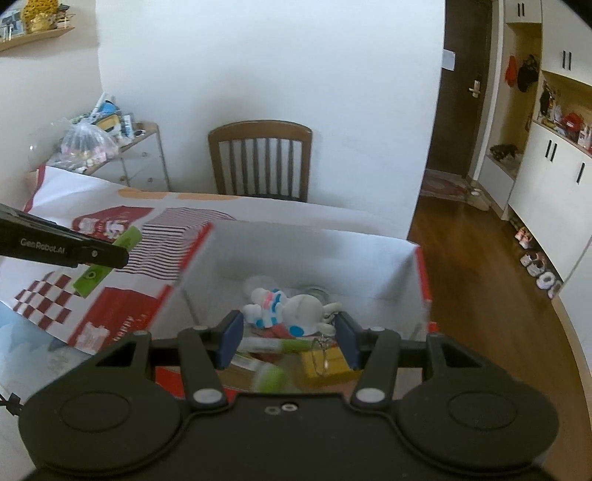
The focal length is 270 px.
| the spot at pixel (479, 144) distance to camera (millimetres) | 2205 |
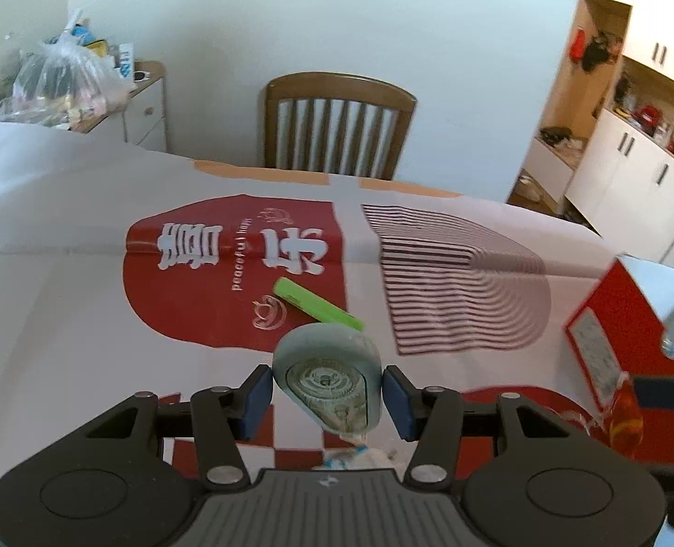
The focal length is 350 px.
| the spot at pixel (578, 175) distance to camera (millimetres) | 2072 |
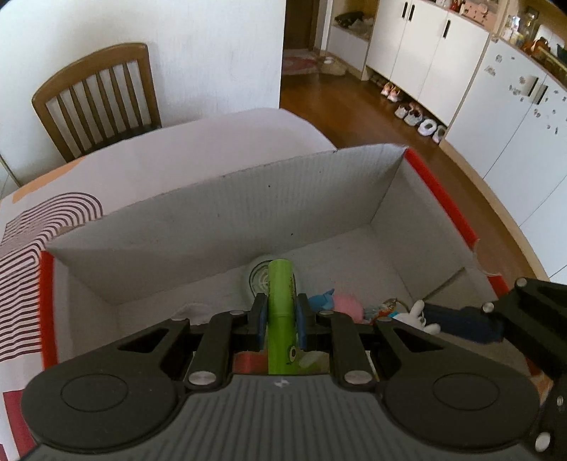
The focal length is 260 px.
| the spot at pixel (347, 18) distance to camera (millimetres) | 1908 |
